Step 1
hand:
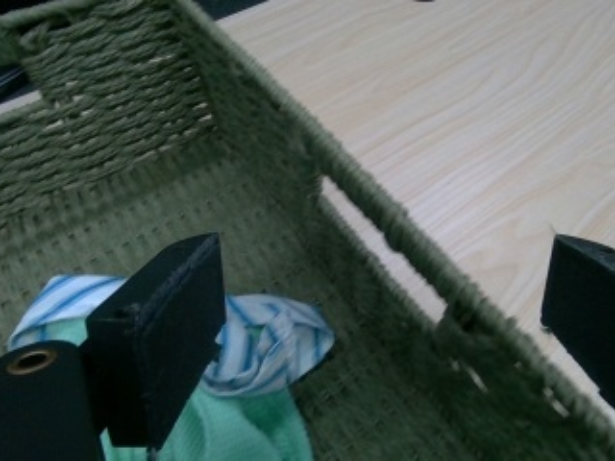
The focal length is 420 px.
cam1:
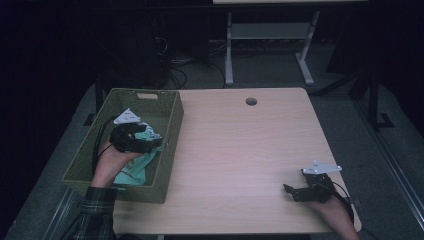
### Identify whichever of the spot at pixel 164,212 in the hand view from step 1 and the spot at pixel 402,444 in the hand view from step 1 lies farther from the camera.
the spot at pixel 164,212 in the hand view from step 1

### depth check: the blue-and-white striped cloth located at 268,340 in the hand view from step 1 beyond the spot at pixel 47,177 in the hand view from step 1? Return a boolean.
false

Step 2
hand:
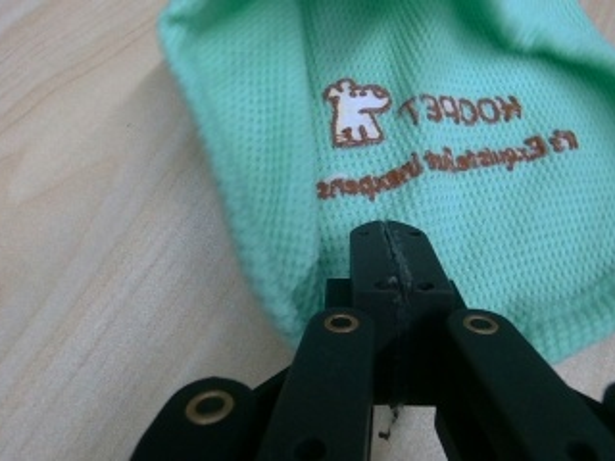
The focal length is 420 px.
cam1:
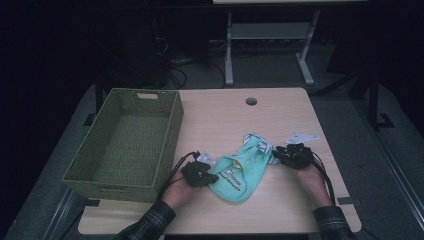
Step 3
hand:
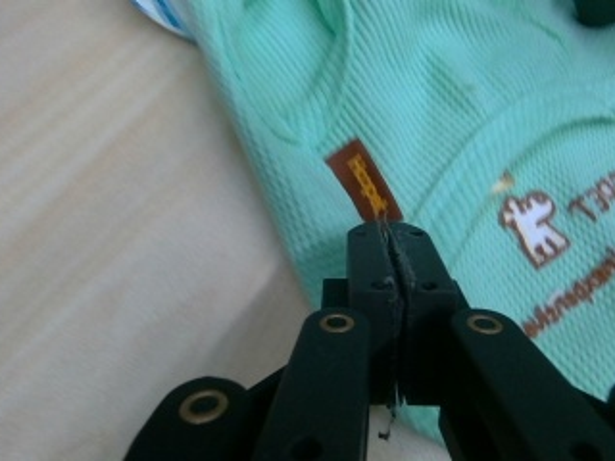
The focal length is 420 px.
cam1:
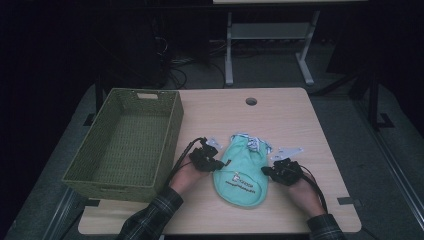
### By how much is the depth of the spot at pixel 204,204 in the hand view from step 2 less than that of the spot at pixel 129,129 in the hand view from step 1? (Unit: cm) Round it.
18cm

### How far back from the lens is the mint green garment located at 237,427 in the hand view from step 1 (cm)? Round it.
~17cm

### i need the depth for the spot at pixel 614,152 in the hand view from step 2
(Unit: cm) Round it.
~11cm

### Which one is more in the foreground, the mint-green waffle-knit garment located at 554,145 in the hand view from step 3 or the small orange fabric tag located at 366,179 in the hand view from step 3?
the small orange fabric tag

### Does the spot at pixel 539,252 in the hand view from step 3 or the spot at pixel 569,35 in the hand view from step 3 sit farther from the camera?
the spot at pixel 569,35 in the hand view from step 3

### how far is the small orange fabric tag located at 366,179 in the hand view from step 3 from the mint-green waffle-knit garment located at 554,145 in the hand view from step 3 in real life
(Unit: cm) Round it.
~7cm

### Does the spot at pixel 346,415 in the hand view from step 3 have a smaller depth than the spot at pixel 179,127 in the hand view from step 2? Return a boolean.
true

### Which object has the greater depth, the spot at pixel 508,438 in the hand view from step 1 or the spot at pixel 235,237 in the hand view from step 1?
the spot at pixel 235,237 in the hand view from step 1

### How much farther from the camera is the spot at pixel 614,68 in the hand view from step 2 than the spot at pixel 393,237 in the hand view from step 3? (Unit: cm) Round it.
3cm

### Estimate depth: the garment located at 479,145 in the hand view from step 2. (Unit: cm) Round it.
~11cm

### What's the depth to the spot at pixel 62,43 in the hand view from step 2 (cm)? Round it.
~14cm

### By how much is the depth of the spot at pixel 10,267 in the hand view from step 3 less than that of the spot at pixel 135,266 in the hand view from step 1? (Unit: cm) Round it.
15cm

